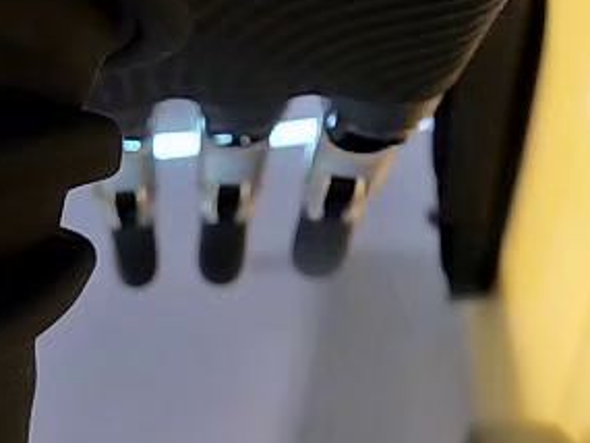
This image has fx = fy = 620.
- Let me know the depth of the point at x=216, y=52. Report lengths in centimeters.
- Looks like 9.4 cm.
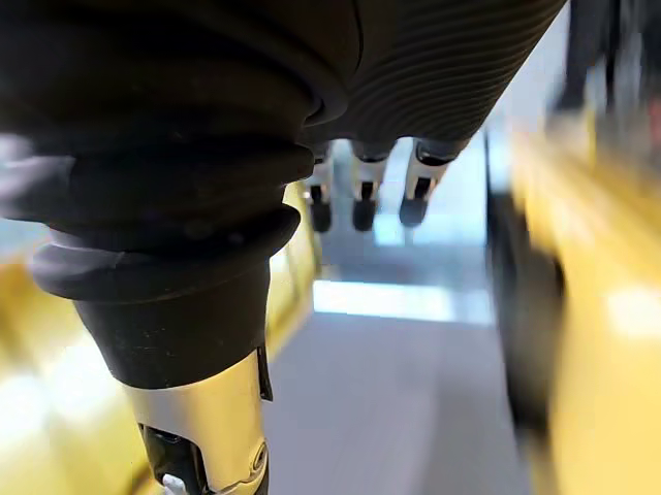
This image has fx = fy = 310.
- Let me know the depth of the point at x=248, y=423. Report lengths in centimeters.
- Looks like 8.1 cm.
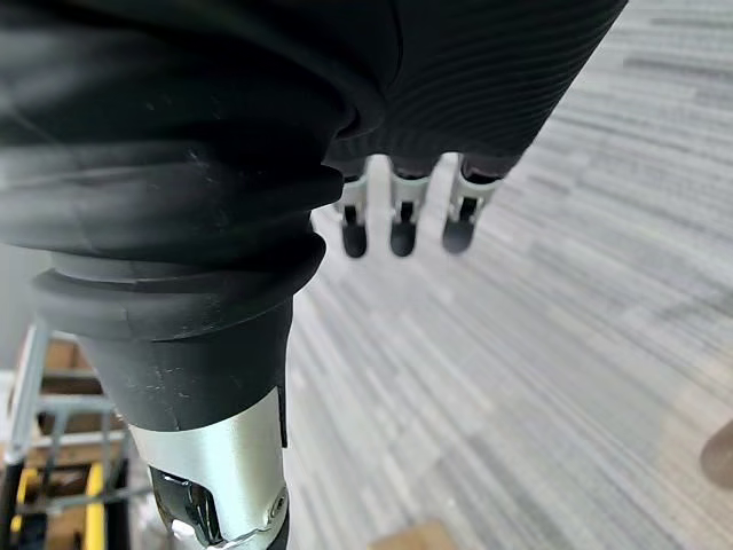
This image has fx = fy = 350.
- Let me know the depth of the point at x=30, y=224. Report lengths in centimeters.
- Looks like 4.6 cm.
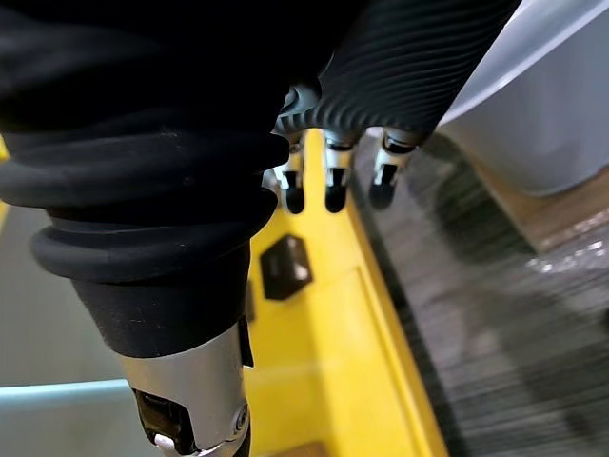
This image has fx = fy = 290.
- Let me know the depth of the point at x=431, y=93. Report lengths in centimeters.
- Looks like 8.3 cm.
